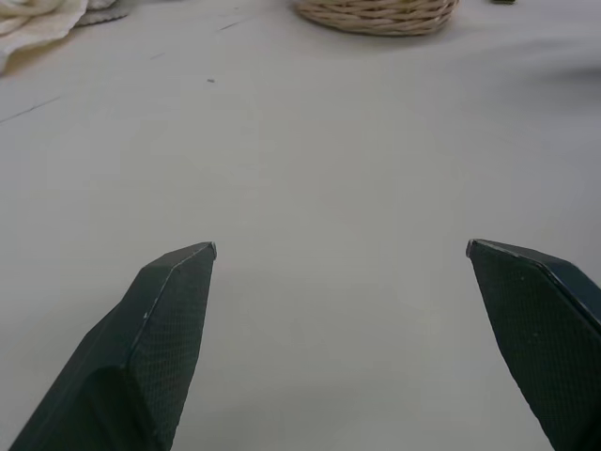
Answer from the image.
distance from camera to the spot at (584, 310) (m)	0.06
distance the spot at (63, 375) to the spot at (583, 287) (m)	0.09
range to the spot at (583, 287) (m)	0.07
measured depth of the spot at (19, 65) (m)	0.32
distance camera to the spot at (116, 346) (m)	0.06
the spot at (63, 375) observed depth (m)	0.06
